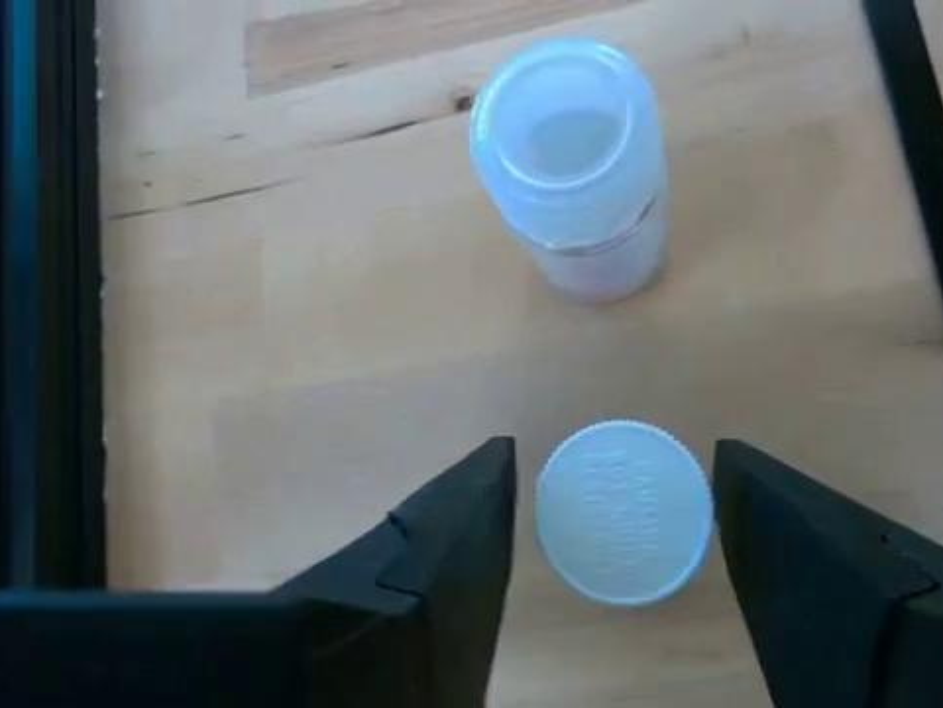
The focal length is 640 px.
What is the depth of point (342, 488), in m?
0.17
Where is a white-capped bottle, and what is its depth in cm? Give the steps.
Pixel: (621, 510)
Opposite edges: (623, 419), (623, 604)
Apparent size = 604 - 419 = 185 px
Real size ≈ 2.7 cm
Distance = focal length × real size / apparent size = 640 × 2.7 / 185 = 9.3 cm
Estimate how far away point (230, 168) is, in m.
0.19
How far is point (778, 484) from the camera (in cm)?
8.6
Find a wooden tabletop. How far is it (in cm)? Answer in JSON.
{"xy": [291, 413], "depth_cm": 17.6}
